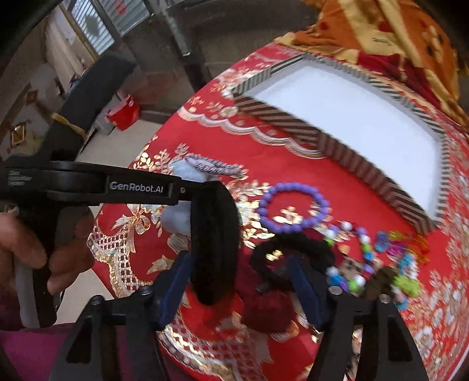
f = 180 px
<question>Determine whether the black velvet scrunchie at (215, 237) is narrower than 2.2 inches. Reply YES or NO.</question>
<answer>YES</answer>
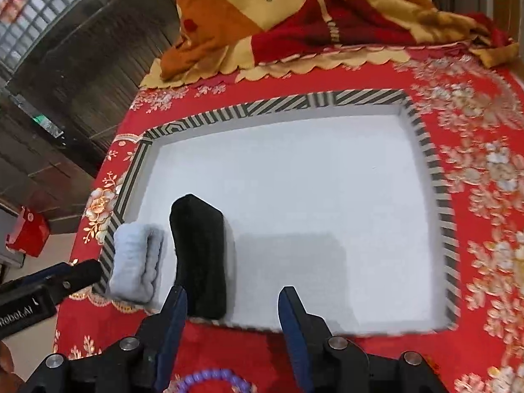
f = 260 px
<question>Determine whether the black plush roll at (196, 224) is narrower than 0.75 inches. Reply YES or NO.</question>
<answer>NO</answer>
